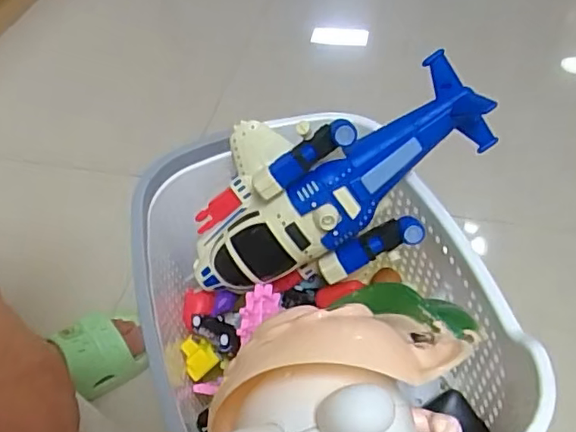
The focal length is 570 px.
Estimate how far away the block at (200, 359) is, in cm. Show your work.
Endpoints: (182, 341), (210, 372)
Real size: about 3.5 cm
Apparent size = sqrt((210 - 182)^2 + (372 - 341)^2) = 42 px
Distance = focal length * real size / apparent size = 570 * 3.5 / 42 = 47.5 cm
